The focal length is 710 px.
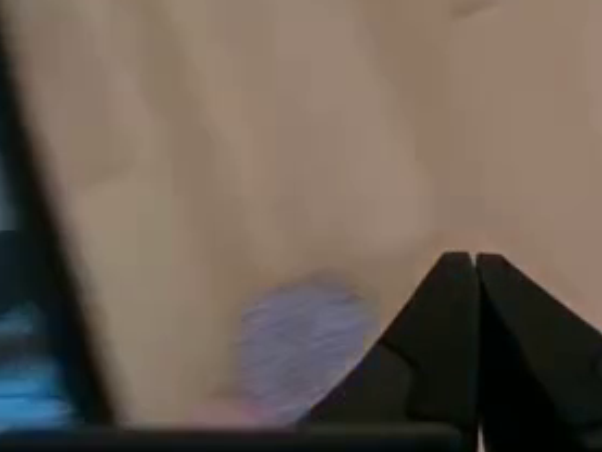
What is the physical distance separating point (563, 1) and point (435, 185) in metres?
0.115

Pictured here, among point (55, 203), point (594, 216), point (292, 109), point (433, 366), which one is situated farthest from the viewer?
point (55, 203)

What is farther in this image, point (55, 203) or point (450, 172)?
point (55, 203)

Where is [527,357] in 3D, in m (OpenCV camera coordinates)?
(0.024, 0.014, 0.072)

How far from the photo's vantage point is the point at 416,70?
0.357 meters

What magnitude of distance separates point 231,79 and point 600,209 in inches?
8.04

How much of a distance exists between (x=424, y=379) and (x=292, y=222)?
1.010 ft

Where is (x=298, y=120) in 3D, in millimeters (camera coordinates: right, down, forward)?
(0, -56, 374)

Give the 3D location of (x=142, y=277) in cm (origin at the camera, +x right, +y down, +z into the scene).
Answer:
(-8.2, 2.6, 39.7)

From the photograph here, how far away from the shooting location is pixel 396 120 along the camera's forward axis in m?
0.360

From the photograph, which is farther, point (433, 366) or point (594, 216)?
point (594, 216)

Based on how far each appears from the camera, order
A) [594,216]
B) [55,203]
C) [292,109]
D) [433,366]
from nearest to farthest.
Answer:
[433,366], [594,216], [292,109], [55,203]

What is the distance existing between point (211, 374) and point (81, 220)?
11.1 cm

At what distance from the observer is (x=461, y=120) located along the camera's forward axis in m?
0.350

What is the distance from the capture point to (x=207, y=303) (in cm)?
38.7

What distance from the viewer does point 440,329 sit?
0.078 m

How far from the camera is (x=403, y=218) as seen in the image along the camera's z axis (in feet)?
1.174

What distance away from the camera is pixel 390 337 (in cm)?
7.7

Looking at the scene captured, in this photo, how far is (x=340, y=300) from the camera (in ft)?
1.094

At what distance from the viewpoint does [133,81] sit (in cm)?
40.1

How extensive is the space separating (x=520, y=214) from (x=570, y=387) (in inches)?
11.43

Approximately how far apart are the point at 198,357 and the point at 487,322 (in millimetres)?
317
